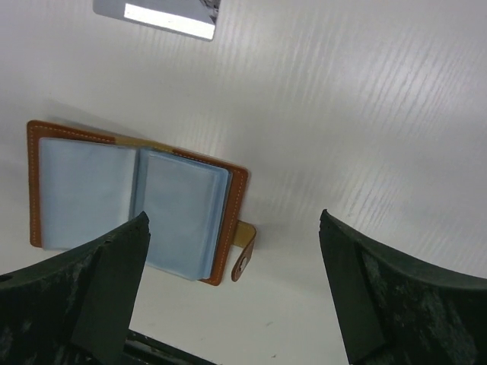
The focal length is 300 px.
Counting only the direction the gripper points, the card holder at x=236, y=232 is ahead of the jaw tips by 3.9 centimeters.
